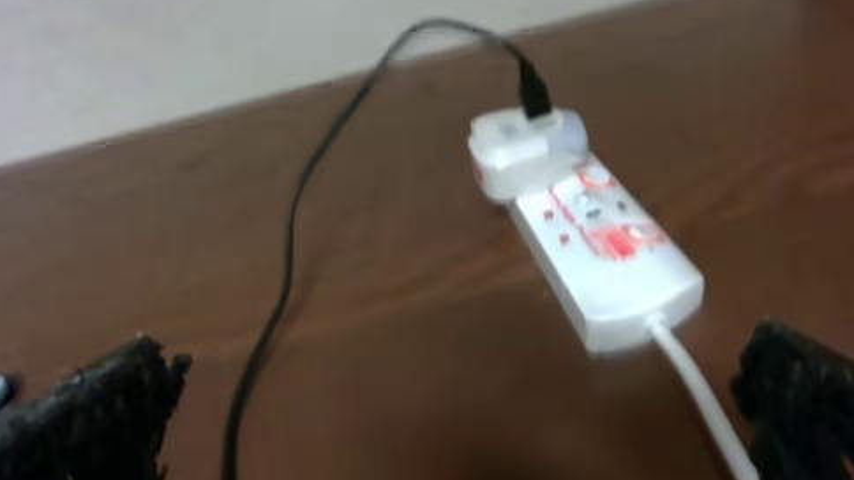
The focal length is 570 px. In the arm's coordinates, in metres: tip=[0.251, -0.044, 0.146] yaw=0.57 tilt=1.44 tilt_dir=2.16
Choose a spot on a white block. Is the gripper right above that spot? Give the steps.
White block: pixel (524, 147)
Spot straight below the gripper: below the picture
Offset right in the picture ~ 0.032 m
Offset up in the picture ~ 0.226 m
Picture right, in the arm's axes = (cos(yaw), sin(yaw)) = (cos(0.57), sin(0.57)) = (0.842, 0.540)
Picture up, in the arm's axes = (-sin(yaw), cos(yaw)) = (-0.540, 0.842)
Move = offset right * picture right + offset up * picture up = 0.032 * (0.842, 0.540) + 0.226 * (-0.540, 0.842) = (-0.095, 0.208) m
Goal = tip + move = (0.251, -0.044) + (-0.095, 0.208) = (0.156, 0.164) m
Distance to move = sqrt((-0.095)**2 + 0.208**2) = 0.229 m
Lined up (within 0.02 m)? 0.229 >= 0.02, so no
